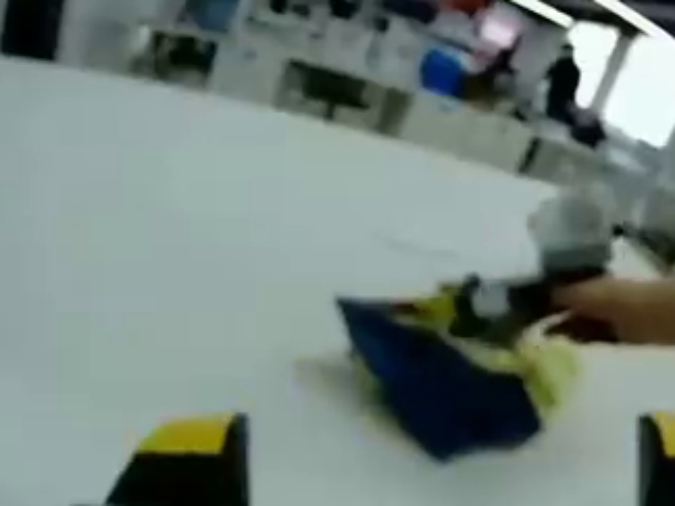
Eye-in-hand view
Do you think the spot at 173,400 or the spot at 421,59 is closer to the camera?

The spot at 173,400.

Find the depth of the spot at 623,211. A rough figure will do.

218 centimeters.

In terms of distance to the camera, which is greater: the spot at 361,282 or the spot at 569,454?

The spot at 361,282.

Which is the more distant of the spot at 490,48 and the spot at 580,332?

The spot at 490,48.

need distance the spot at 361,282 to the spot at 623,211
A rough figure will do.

230 centimeters.

